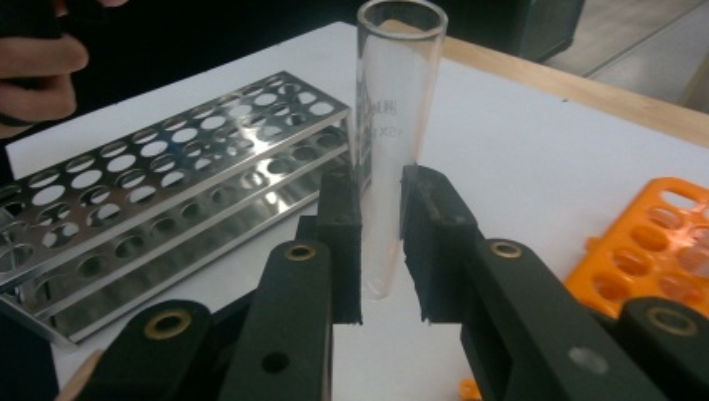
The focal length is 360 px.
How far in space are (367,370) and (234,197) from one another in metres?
0.147

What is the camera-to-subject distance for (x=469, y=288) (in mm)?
77

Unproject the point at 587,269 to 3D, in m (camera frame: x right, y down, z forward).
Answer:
(0.123, 0.037, 0.189)

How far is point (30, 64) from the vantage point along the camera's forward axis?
19.7 cm

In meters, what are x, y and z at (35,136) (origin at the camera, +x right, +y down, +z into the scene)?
(-0.366, -0.074, 0.416)

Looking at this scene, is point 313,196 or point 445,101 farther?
point 445,101

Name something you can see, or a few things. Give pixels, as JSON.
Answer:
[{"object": "clear glass tube", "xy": [393, 126]}]

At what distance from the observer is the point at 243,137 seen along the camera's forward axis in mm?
262

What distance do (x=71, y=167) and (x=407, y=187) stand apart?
0.274 m

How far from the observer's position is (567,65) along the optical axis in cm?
183.1

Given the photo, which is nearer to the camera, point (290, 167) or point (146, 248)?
point (146, 248)

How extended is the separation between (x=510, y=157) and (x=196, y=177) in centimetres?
26.6

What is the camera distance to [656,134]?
0.341 meters

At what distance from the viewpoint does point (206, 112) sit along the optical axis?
293 millimetres

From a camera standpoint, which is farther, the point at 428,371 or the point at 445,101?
the point at 445,101

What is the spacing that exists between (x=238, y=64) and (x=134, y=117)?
6.50 inches

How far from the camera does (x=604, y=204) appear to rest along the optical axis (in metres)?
0.284

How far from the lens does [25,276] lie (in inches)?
7.54
